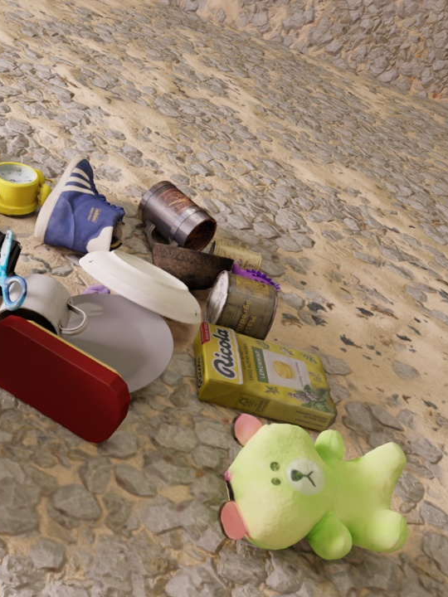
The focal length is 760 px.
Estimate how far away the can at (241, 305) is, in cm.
104.9
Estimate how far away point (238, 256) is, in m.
1.208
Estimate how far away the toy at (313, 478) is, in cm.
79.3
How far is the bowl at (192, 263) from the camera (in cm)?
111.4
